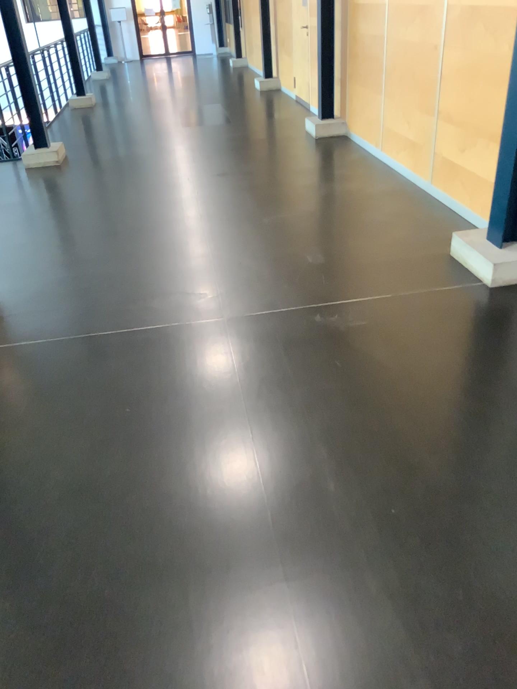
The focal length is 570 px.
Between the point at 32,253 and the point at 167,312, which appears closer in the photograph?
the point at 167,312

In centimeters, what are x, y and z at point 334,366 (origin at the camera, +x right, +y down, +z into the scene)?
(35, 13, 262)

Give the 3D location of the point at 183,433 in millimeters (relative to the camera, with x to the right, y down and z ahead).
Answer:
(-297, 386, 2283)

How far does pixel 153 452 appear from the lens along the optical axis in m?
2.19

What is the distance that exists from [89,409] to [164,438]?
16.4 inches

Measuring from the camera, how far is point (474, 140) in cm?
376

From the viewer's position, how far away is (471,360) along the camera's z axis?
257cm

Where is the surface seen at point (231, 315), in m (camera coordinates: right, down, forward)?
(-0.14, -0.12, 3.12)

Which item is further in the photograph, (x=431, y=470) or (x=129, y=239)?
(x=129, y=239)

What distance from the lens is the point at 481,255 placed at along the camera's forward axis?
132 inches

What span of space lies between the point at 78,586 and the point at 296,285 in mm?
2132

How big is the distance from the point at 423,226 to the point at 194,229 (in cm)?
168

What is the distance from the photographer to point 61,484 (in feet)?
6.80

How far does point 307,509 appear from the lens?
6.23ft

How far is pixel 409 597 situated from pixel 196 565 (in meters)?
0.63

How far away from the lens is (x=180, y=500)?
6.47ft

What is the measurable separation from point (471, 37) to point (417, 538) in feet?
10.8

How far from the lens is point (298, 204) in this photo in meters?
4.63

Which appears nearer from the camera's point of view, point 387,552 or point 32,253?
point 387,552

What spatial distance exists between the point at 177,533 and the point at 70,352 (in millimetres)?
1351

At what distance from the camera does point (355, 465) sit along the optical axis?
206 cm

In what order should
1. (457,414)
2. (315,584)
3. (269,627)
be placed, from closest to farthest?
(269,627) < (315,584) < (457,414)

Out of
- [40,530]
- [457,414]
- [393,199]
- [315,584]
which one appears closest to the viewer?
[315,584]
